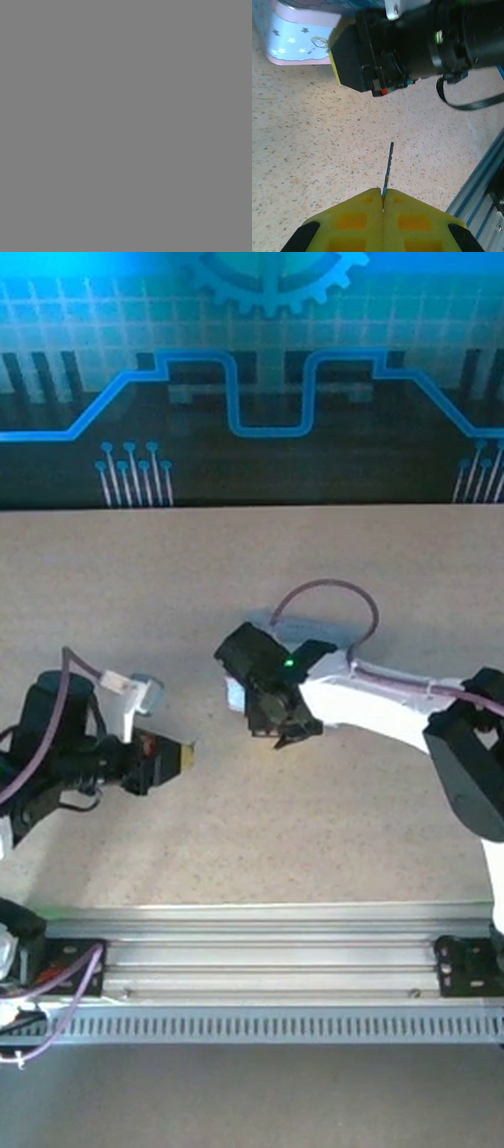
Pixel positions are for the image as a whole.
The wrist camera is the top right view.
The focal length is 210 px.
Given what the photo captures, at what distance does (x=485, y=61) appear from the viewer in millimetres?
128

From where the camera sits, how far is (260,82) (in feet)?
0.715

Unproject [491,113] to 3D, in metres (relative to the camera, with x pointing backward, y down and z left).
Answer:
(-0.507, -0.032, -0.286)

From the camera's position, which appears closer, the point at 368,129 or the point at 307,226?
the point at 307,226

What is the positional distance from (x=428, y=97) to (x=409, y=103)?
0.176ft

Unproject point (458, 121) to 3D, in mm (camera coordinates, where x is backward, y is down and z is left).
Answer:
(-410, -9, -162)

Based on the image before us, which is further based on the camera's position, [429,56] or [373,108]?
[373,108]

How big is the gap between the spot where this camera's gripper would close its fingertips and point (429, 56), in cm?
10.5

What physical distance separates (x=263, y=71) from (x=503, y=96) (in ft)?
0.766

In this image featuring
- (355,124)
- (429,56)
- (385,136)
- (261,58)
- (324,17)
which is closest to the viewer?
(429,56)

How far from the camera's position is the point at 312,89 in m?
0.249

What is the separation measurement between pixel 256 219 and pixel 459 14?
8.98 inches

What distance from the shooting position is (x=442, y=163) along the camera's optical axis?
0.346 m

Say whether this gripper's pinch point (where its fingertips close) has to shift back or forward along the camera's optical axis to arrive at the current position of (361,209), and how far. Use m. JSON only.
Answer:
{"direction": "back", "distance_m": 0.021}

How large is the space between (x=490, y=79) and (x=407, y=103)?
0.354m

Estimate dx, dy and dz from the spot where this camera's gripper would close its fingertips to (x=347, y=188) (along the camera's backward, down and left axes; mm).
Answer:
(-146, 39, 38)

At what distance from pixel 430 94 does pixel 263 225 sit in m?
0.321

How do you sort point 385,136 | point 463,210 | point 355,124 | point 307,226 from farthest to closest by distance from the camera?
point 463,210 > point 385,136 > point 355,124 > point 307,226

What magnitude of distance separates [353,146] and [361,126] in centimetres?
3.2

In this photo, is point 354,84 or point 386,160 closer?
point 354,84

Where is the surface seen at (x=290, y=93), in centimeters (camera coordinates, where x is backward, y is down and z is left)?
(-23.2, -3.7, 10.0)

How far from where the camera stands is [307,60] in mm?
229

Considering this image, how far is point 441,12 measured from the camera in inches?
5.17

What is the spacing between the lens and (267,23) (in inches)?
7.20

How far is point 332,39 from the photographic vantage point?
8.06 inches

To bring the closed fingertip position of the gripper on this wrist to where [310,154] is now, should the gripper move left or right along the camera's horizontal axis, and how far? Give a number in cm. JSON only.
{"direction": "left", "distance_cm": 7.7}

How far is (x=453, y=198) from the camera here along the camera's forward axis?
0.338m
